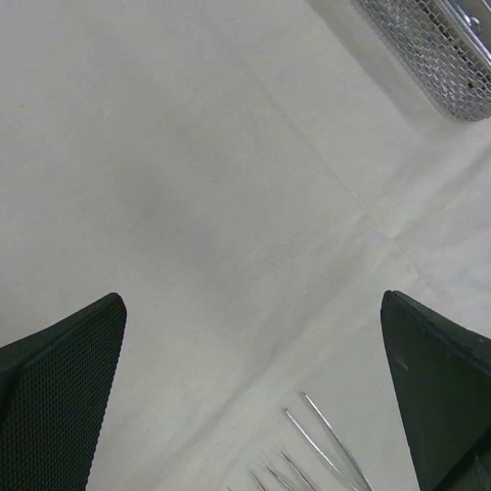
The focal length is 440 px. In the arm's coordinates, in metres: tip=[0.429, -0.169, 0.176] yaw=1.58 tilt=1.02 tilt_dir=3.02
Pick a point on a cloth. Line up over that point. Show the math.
Cloth: at (189, 155)
Spot straight below the gripper: (203, 304)
Error right in the picture ≈ -0.012 m
Error up in the picture ≈ 0.100 m
Picture right, in the arm's axes = (cos(yaw), sin(yaw)) = (cos(1.58), sin(1.58)) = (-0.009, 1.000)
Picture up, in the arm's axes = (-sin(yaw), cos(yaw)) = (-1.000, -0.009)
Move = error right · picture right + error up · picture up = -0.012 · (-0.009, 1.000) + 0.100 · (-1.000, -0.009) = (-0.100, -0.013) m
Goal = tip + move = (0.429, -0.169) + (-0.100, -0.013) = (0.329, -0.182) m
Distance to move = √((-0.100)² + (-0.013)²) = 0.101 m
Already lined up (within 0.02 m)? 0.101 ≥ 0.02, so no
